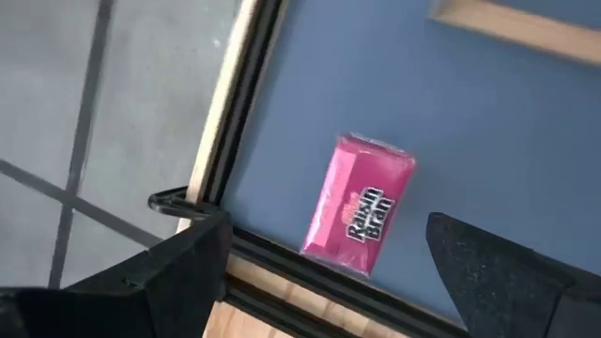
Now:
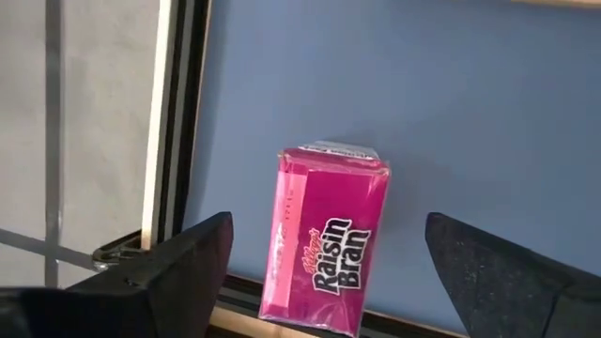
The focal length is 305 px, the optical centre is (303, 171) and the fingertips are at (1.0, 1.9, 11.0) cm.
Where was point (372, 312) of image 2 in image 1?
[371, 284]
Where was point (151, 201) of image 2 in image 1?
[203, 164]
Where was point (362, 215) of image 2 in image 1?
[391, 189]
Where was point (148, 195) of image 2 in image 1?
[203, 158]
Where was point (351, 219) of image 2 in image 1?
[382, 190]
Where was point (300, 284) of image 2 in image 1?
[337, 230]
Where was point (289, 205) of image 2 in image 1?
[339, 173]
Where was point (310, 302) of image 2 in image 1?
[341, 245]
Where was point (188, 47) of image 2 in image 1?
[261, 40]
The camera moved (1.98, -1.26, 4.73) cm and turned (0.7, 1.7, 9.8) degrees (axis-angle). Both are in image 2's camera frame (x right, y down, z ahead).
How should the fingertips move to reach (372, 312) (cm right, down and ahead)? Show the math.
Match in image 1: (371, 284)
Lens distortion: small
Corrected for the turn = (371, 284) rotated by (-0.7, -1.7, -9.8) degrees = (380, 275)
Shift in y = 275 − 312 = -37 px
Pixels from centre = 275 − 171 = 104 px
Depth = (focal length × move down − pixels from centre × move ahead) ÷ shift = (305 × (-1.26) − 104 × 4.73) ÷ (-37) = (-384.3 − 491.92) ÷ (-37) = -876.22 ÷ (-37) = 23.7 cm
Right of the camera = (x − centre x) × depth ÷ focal length = (372 − 303) × 23.7 ÷ 305 = 5.4 cm
Down from the camera = (y − centre y) × depth ÷ focal length = (312 − 171) × 23.7 ÷ 305 = 11.0 cm
Offset = (right, down, depth) − fingertips = (5.4, 11.0, 23.7) − (1.0, 1.9, 11.0) = (4.4, 9.1, 12.7) cm
If I closed now, would that point be between the fingertips? no
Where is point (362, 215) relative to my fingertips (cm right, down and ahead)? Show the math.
Match in image 1: (391, 189)
Lens distortion: small
Corrected for the turn = (391, 189) rotated by (-0.7, -1.7, -9.8) degrees = (383, 178)
Shift in y = 178 − 215 = -37 px
Pixels from centre = 178 − 171 = 7 px
Depth = (focal length × move down − pixels from centre × move ahead) ÷ shift = (305 × (-1.26) − 7 × 4.73) ÷ (-37) = (-384.3 − 33.11) ÷ (-37) = -417.41 ÷ (-37) = 11.3 cm
Right of the camera = (x − centre x) × depth ÷ focal length = (362 − 303) × 11.3 ÷ 305 = 2.2 cm
Down from the camera = (y − centre y) × depth ÷ focal length = (215 − 171) × 11.3 ÷ 305 = 1.6 cm
Offset = (right, down, depth) − fingertips = (2.2, 1.6, 11.3) − (1.0, 1.9, 11.0) = (1.2, -0.3, 0.3) cm
If I closed now, would that point be between the fingertips? yes
